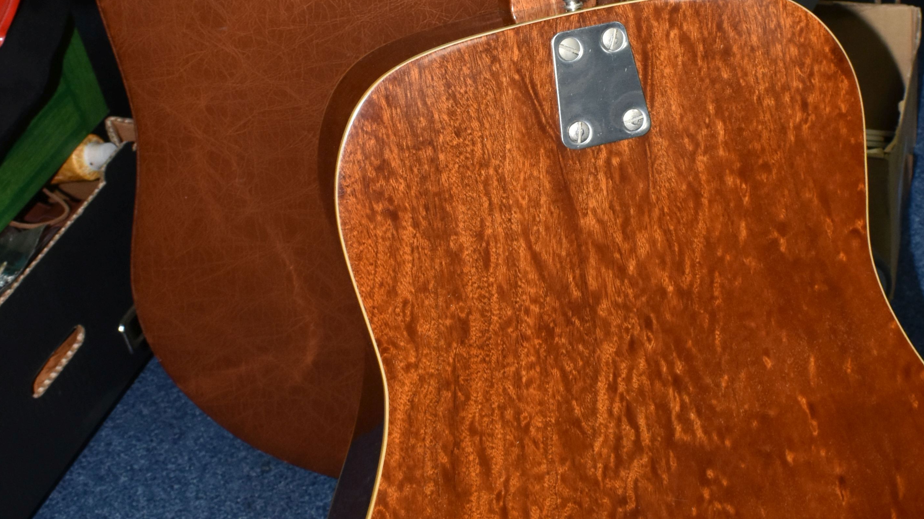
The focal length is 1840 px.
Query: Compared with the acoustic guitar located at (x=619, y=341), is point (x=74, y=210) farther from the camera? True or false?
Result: True.
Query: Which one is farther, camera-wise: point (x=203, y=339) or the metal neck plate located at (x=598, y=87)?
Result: point (x=203, y=339)
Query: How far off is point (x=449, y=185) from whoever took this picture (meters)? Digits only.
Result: 0.999
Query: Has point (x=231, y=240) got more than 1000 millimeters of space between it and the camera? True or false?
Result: True.
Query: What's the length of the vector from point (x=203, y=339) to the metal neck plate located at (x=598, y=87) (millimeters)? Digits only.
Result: 510
